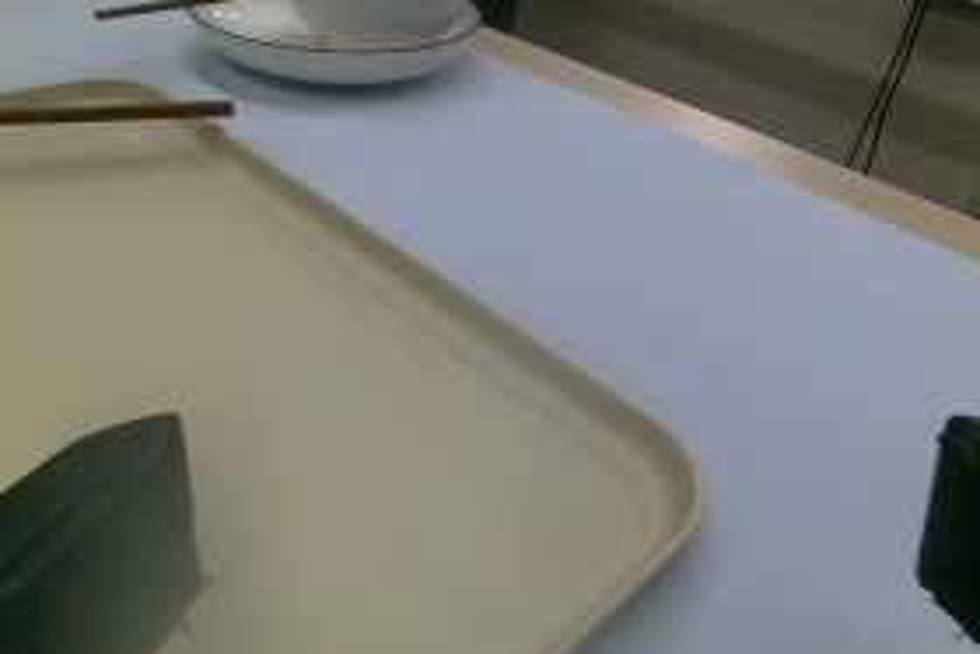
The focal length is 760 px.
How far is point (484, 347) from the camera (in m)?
0.265
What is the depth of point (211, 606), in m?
0.186
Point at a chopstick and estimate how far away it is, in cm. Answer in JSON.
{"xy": [176, 110], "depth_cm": 34.3}
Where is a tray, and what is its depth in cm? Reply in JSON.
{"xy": [29, 285], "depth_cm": 27.2}
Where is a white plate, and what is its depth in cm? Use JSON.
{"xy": [285, 50], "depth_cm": 40.2}
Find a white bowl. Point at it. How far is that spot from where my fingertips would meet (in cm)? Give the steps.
Where the fingertips would meet: at (548, 435), depth: about 11.2 cm
White bowl: at (379, 8), depth: about 41.1 cm
Forward = object depth - fingertip depth = 41.1 - 11.2 = 29.9 cm
Right of the fingertips: about -6.8 cm
Down from the fingertips: about -21.4 cm
Distance = sqrt(forward^2 + right^2 + down^2) = sqrt(29.9^2 + (-6.8)^2 + (-21.4)^2) = 37.4 cm
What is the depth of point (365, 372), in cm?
25.3
